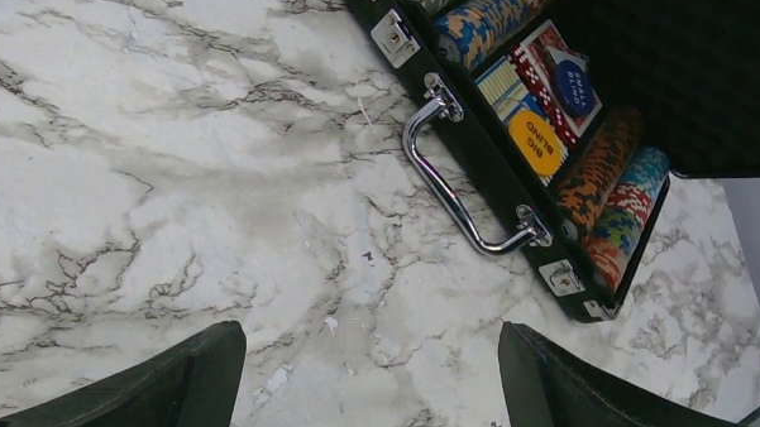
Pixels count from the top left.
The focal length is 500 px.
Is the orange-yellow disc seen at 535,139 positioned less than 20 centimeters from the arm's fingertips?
No
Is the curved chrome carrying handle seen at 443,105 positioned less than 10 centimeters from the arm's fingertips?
No
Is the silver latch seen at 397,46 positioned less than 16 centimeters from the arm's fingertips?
No
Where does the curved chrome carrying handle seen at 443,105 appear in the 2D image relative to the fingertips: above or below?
Above
